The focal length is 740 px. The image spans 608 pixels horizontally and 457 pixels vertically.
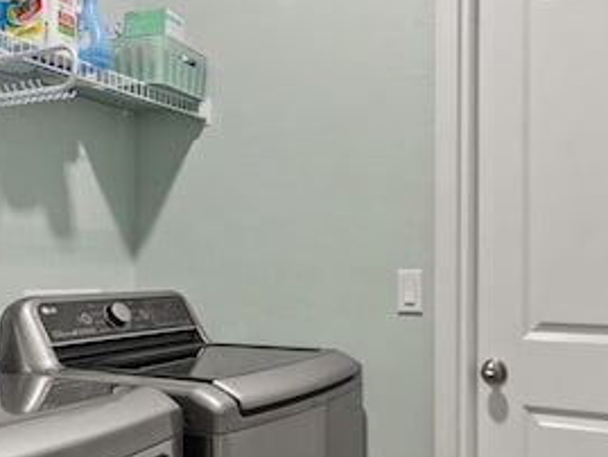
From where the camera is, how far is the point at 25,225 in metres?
1.92

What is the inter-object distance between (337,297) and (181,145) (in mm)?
679

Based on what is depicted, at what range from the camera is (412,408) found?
1.92 metres

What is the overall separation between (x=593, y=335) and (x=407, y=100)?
74 cm

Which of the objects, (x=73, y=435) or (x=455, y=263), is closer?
(x=73, y=435)

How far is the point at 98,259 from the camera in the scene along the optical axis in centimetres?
215

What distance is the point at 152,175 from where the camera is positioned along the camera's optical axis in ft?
7.55

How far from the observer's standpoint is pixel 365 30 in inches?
79.6

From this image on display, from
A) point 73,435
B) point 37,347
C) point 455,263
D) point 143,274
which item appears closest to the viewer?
point 73,435

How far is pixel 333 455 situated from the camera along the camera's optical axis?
1699 mm

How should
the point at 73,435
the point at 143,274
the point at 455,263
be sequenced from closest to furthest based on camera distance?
the point at 73,435, the point at 455,263, the point at 143,274

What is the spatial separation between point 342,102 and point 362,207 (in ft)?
0.95

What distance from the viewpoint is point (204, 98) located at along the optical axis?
2224 millimetres

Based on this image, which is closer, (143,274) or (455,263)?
(455,263)

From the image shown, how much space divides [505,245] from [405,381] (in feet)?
1.41

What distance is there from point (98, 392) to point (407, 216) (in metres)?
1.01

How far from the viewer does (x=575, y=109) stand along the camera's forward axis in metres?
1.87

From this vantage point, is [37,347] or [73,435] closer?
[73,435]

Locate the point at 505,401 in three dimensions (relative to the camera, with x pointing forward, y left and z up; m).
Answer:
(1.91, -0.51, -0.44)

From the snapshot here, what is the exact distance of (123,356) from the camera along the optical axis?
67.8 inches

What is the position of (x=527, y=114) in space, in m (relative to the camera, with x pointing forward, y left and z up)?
(1.92, -0.56, 0.28)

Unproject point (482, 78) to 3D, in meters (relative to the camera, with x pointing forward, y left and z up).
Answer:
(1.97, -0.46, 0.38)

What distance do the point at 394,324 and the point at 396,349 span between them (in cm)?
6
